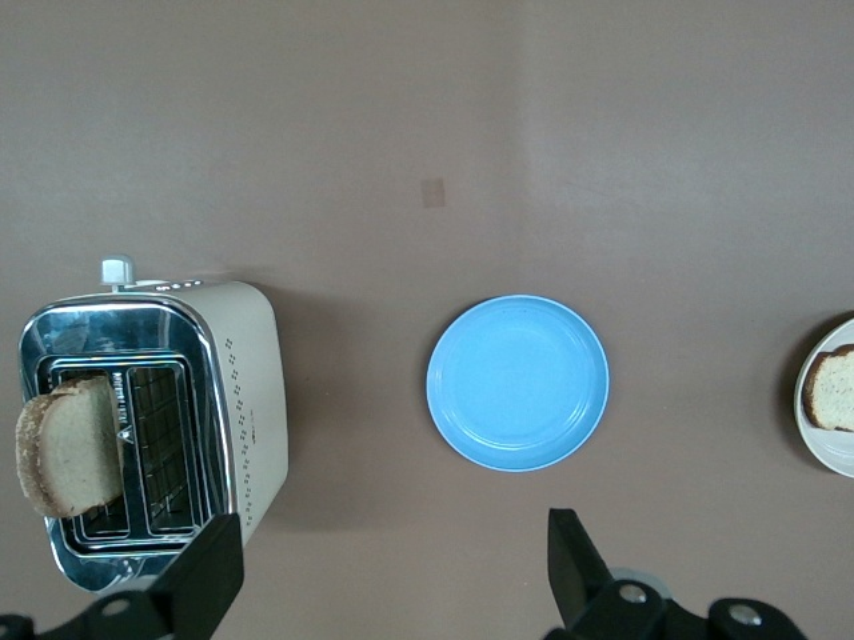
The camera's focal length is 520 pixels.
Prompt: How far apart sideways are the gripper tips and the blue plate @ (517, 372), and in what direction? Measure in millimeters. Digits only. Positive means right.
Response: 105

Prompt: How far apart sideways are the gripper tips and the toaster, and in what direction? Measure in millimeters. Digits only. Use signs: + is right.
Response: -176

Prompt: How far apart sideways are the gripper tips and the bread slice @ (67, 447), and in what direction? Measure in millimeters. Digits only. Use signs: + is right.
Response: -256

Prompt: In the gripper frame, how far must I translate up or down so I'm aligned with the toaster? Measure in millimeters. Digits only. Use signs: + is up.
Response: 24

Prompt: remaining end effector advance to the bread slice @ (67, 447)? Measure in millimeters. Digits only.
Response: 207

Prompt: Tell me the distance from the viewpoint to the blue plate. Measure in millimeters. Digits only.
Response: 573

Prompt: remaining end effector advance to the toaster? Measure in millimeters. Digits only.
Response: 226

